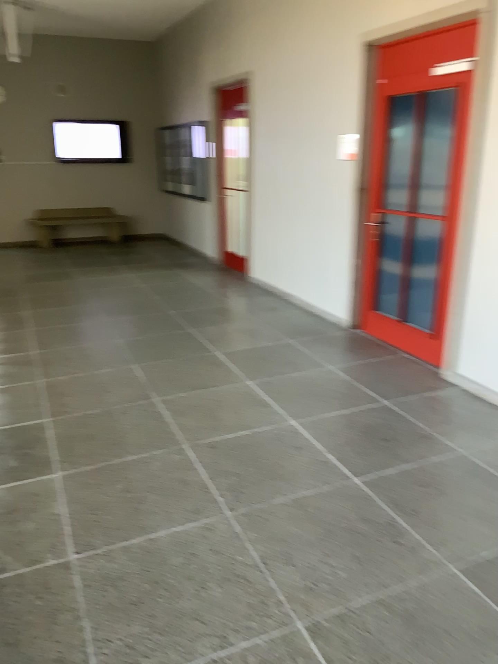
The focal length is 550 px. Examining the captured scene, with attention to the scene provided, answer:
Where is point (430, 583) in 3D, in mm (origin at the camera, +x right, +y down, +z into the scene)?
(697, 988, 2105)

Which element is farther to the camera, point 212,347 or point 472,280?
point 212,347

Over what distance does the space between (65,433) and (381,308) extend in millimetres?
2952

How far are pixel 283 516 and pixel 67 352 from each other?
2663mm

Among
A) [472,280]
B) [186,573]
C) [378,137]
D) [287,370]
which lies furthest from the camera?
[378,137]

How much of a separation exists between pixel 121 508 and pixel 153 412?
0.99m

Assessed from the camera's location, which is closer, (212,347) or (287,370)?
(287,370)

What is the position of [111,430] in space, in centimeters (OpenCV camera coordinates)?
(-81, 62, 326)

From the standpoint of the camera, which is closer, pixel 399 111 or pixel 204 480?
pixel 204 480

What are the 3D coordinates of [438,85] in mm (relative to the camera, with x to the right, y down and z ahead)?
(1311, -1647, 3799)

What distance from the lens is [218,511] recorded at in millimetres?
2533

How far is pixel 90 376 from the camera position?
4035 mm

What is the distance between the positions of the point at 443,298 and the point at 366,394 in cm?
87

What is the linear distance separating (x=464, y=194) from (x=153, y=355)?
8.48 ft

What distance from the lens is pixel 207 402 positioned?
12.0ft

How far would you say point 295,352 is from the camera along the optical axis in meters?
4.49

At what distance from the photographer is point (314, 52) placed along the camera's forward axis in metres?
4.74

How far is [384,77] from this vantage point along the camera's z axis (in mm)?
4395

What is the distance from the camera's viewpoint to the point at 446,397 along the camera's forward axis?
3.71 metres

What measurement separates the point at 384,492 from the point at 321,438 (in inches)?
23.0

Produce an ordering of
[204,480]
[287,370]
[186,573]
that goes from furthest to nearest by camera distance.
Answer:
1. [287,370]
2. [204,480]
3. [186,573]

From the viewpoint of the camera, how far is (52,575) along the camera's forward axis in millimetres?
2154

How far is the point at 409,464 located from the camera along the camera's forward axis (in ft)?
9.53
